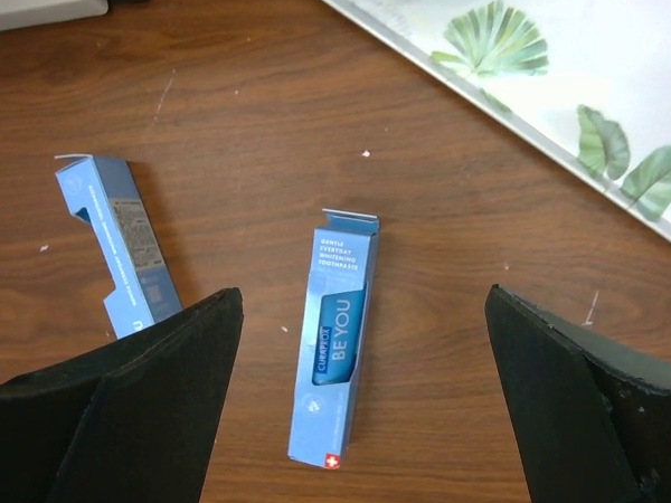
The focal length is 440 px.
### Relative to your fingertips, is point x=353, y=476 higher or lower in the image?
Lower

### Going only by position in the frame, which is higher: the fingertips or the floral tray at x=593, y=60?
The floral tray at x=593, y=60

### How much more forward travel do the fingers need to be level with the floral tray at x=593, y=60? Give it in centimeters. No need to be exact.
17 cm

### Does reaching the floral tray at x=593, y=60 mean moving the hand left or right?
Right

